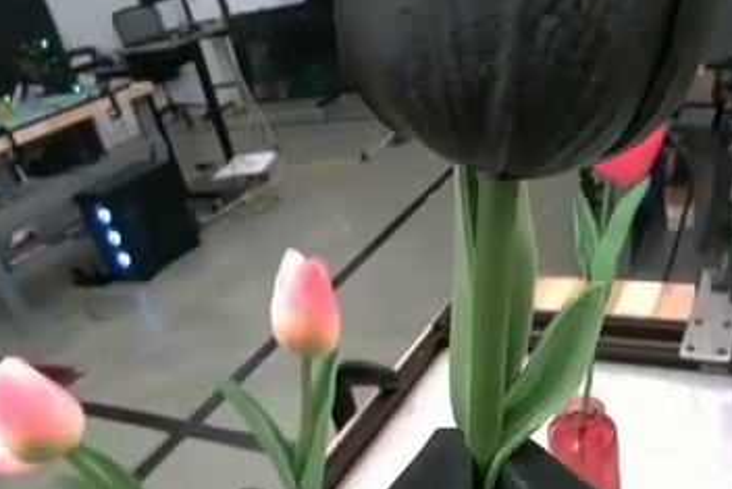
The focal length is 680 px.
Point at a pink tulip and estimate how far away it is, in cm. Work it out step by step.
Position in the image: (308, 321)
Edge pixels: (305, 256), (305, 354)
Span in pixels = 354 − 256 = 98 px
Actual span ≈ 4.4 cm
Depth = focal length × actual span ÷ span in pixels = 680 × 4.4 ÷ 98 = 30.5 cm
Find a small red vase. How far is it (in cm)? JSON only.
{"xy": [581, 433], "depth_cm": 48.3}
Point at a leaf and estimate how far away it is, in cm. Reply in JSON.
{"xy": [279, 452], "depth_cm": 33.9}
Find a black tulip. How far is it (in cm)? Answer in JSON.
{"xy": [520, 61], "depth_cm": 7.0}
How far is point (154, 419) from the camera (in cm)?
231.7
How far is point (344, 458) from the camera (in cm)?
67.4
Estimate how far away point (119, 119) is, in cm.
337.6
